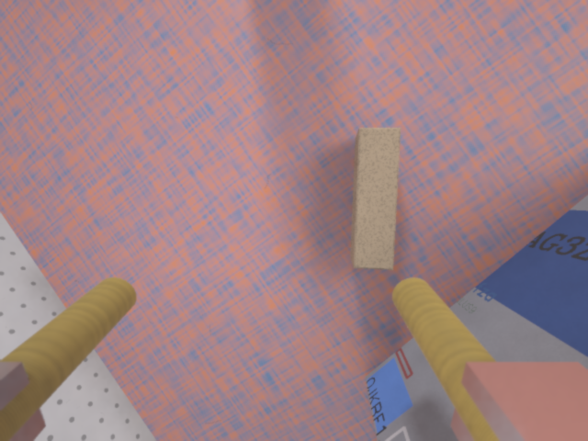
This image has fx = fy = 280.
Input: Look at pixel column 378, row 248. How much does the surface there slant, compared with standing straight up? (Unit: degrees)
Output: 90
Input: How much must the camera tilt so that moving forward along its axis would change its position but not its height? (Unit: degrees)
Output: 81
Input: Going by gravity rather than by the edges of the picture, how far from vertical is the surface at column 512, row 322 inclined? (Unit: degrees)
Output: 0
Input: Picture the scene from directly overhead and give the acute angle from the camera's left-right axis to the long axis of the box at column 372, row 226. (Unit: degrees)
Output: 89
